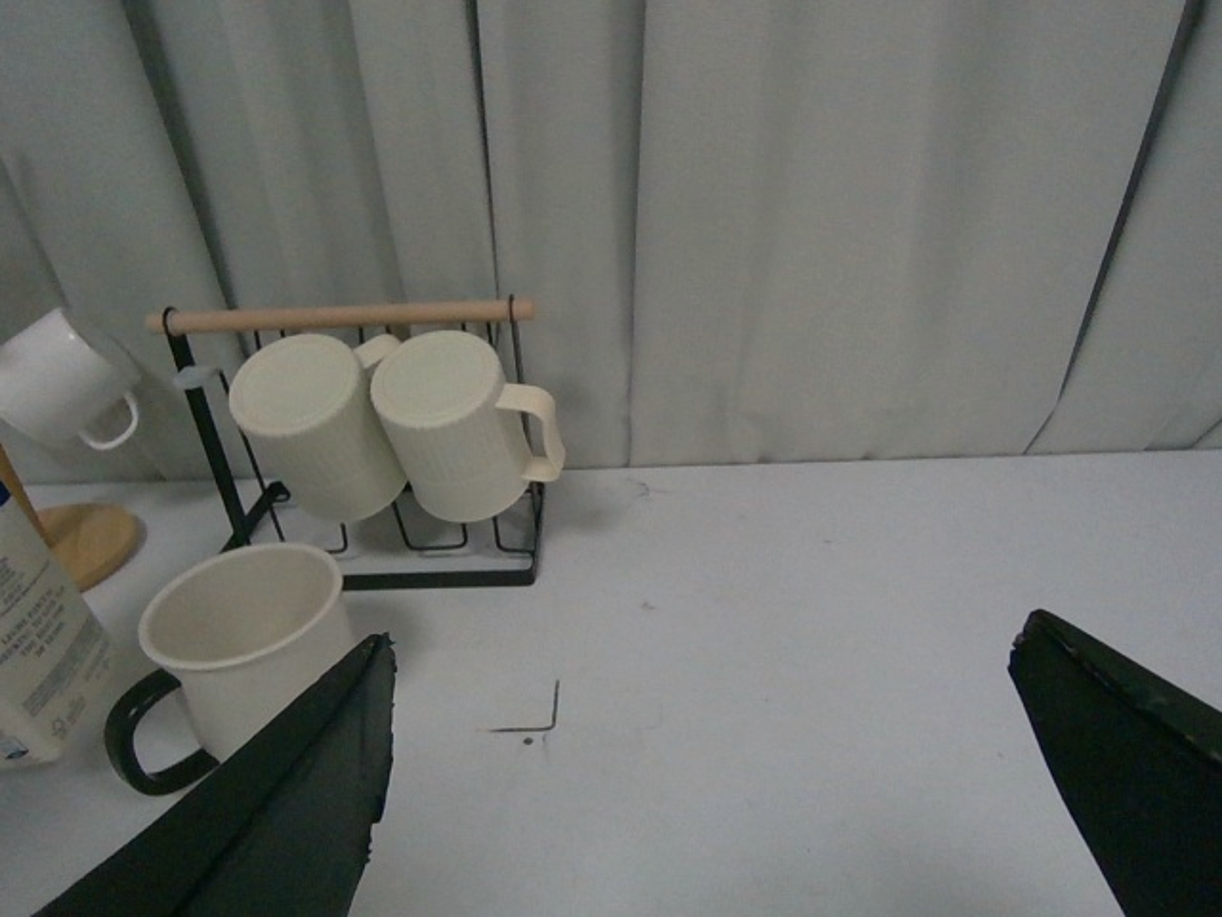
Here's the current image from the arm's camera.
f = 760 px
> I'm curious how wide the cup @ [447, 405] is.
91 mm
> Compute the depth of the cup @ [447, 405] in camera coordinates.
420 mm
